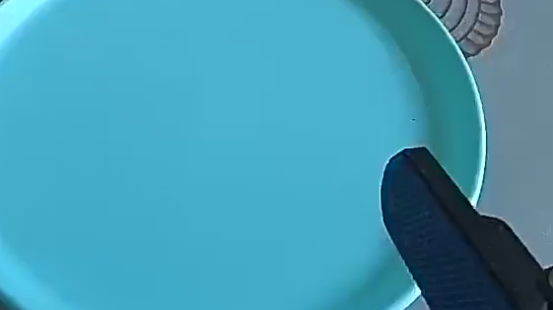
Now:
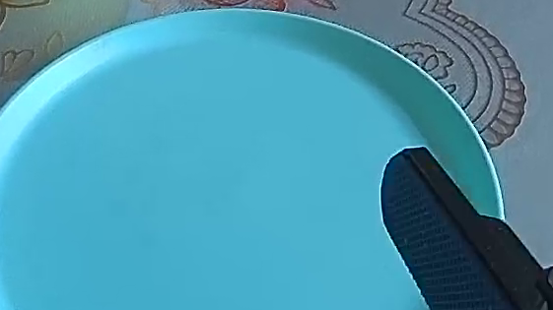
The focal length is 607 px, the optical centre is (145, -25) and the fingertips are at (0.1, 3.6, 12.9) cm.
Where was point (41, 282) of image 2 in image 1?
[21, 199]
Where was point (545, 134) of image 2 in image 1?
[523, 46]
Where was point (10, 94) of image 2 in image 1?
out of view
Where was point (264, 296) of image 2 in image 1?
[245, 205]
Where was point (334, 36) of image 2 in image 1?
out of view
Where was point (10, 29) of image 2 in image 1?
out of view
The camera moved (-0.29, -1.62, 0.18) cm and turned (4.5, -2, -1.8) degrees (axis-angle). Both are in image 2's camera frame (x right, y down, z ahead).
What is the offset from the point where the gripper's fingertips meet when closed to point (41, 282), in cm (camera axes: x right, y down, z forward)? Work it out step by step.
Same point in image 1: (21, 199)
Lens distortion: too large to triangulate
Depth by eye ~ 19.2 cm
Right of the camera ~ -3.7 cm
Down from the camera ~ 10.9 cm
Offset = (right, down, depth) - fingertips = (-3.7, 10.9, 19.2) - (0.1, 3.6, 12.9) = (-3.8, 7.3, 6.3) cm
Would closing now pinch that exact spot? no
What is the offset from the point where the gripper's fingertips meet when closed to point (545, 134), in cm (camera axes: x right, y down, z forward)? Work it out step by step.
Same point in image 1: (523, 46)
Lens distortion: too large to triangulate
Depth by eye ~ 22.2 cm
Right of the camera ~ 17.9 cm
Down from the camera ~ 7.1 cm
Offset = (right, down, depth) - fingertips = (17.9, 7.1, 22.2) - (0.1, 3.6, 12.9) = (17.8, 3.5, 9.3) cm
Would closing now pinch that exact spot? no
